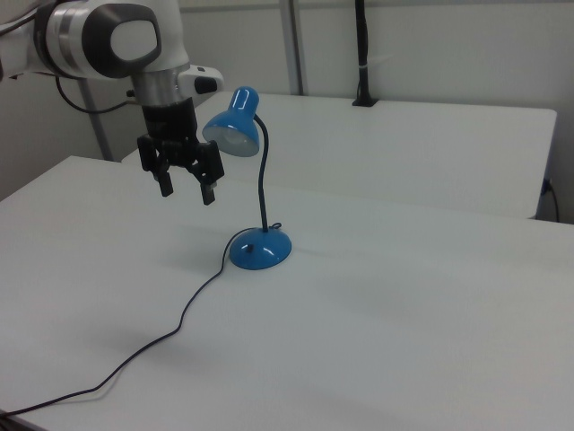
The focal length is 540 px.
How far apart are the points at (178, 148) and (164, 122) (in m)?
0.054
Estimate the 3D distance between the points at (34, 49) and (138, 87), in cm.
13.8
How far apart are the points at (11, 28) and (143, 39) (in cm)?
16.5
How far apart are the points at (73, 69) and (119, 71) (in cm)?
6.2
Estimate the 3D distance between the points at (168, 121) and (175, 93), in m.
0.043
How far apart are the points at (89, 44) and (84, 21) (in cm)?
2.6
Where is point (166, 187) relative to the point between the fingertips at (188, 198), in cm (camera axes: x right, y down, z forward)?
-3.9, -2.0, 1.1
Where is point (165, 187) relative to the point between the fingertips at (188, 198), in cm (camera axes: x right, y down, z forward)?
-4.0, -2.0, 0.9
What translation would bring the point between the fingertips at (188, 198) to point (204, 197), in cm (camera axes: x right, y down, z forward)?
3.1, 0.0, -3.7
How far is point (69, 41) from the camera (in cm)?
66.2
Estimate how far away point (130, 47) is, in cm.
67.7
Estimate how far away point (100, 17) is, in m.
0.649
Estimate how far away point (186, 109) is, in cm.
79.8
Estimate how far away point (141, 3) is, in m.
0.698
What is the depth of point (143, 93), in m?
0.768
